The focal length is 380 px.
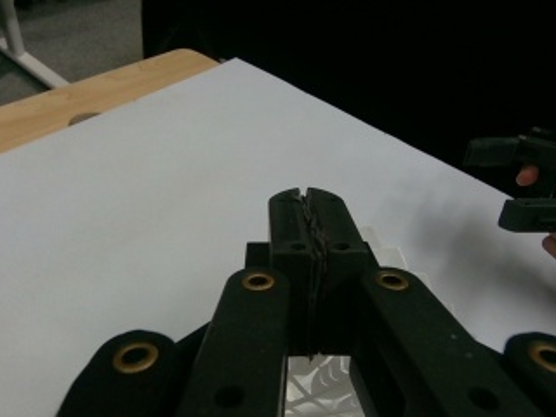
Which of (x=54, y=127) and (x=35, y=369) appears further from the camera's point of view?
(x=54, y=127)

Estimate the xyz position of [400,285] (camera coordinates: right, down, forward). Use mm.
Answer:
(24, 15, 75)

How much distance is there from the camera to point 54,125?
0.405 m

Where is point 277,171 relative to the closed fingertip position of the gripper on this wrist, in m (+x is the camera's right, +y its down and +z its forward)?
(-0.008, -0.048, 0.291)

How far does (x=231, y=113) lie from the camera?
1.523ft

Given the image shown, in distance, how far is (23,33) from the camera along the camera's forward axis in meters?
1.691

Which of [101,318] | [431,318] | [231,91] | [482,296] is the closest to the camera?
[431,318]

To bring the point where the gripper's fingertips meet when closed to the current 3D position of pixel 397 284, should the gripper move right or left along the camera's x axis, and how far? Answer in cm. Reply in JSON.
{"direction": "right", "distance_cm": 1.7}

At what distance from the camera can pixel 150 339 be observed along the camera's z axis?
6.0 centimetres

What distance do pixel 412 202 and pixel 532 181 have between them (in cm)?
11.9

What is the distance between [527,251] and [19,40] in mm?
1825

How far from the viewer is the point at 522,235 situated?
1.393ft

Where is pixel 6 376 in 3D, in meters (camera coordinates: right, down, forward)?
(-0.158, 0.097, 0.213)

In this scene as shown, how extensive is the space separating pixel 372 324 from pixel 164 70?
55.1cm

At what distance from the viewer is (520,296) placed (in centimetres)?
35.8

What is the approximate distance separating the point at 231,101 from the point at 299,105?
3.71 inches

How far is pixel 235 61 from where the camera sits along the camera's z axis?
564 millimetres

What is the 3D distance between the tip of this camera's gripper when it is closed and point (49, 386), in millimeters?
197

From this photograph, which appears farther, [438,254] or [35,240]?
[438,254]

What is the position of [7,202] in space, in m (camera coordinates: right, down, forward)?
(-0.218, -0.005, 0.297)

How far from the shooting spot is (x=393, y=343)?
0.061 meters

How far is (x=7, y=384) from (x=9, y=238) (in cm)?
11.1

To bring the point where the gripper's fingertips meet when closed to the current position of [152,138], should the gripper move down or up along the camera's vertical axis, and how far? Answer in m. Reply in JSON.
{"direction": "up", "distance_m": 0.082}

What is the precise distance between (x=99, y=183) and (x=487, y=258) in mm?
382

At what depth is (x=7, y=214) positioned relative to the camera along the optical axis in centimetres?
28.9

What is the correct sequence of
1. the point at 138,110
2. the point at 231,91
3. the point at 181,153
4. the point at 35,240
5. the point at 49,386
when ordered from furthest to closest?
1. the point at 231,91
2. the point at 138,110
3. the point at 181,153
4. the point at 35,240
5. the point at 49,386

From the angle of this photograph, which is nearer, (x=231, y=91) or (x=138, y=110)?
(x=138, y=110)
